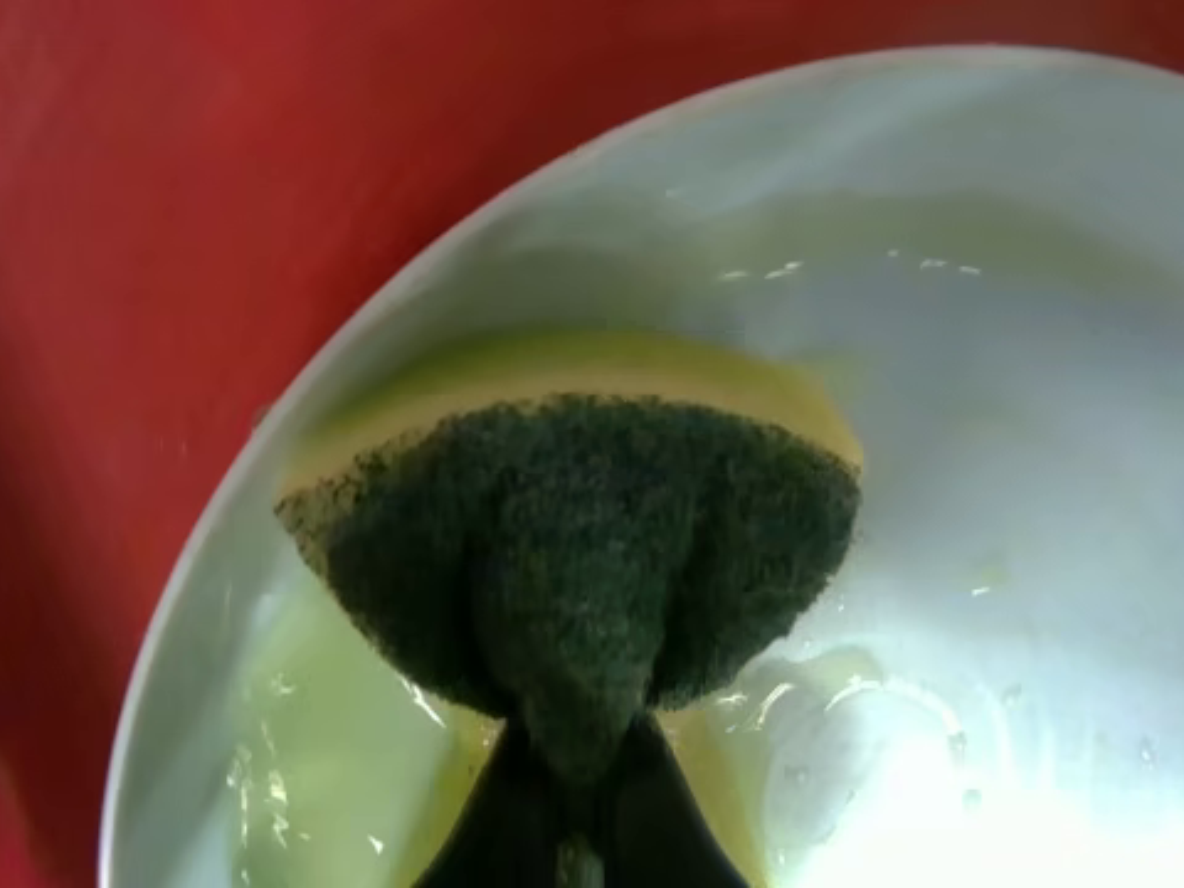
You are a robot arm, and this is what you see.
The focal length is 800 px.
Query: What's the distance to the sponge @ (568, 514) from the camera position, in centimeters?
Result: around 7.7 cm
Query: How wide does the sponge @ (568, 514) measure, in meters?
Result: around 0.056 m
